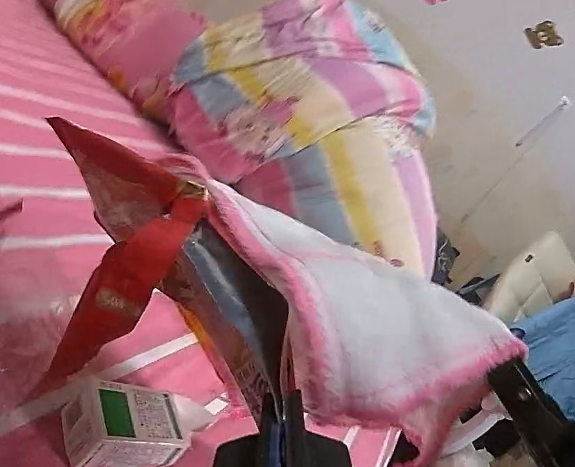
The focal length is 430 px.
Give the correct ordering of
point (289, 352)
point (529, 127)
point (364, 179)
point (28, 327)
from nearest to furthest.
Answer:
point (289, 352) < point (28, 327) < point (364, 179) < point (529, 127)

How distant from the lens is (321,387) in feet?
0.421

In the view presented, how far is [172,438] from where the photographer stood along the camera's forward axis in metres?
0.234

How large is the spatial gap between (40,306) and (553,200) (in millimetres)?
1897

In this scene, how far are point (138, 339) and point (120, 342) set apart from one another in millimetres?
23

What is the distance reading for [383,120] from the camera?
2.288ft

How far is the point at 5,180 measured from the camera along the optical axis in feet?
1.109

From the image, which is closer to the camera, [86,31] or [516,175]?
[86,31]

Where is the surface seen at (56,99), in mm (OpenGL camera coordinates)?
(-331, 206, -541)

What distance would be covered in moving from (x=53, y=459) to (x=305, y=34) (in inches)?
26.49

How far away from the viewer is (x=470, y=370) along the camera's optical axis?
15.5 centimetres

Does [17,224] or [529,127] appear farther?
[529,127]

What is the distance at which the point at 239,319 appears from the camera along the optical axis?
0.133m

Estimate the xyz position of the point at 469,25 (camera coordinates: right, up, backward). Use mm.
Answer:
(825, 988, -1691)

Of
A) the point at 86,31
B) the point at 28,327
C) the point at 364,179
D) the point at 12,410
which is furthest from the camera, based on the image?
the point at 86,31

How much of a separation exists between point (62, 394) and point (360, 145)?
1.822ft

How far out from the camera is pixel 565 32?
1.538m

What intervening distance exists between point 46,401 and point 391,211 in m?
0.549

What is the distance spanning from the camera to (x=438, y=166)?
1.765 metres

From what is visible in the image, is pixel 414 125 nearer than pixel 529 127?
Yes

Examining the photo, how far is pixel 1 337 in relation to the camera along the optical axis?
229 millimetres

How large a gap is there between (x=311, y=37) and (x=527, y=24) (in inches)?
61.93

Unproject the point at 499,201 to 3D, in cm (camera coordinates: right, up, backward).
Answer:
(90.5, 16.3, -168.7)
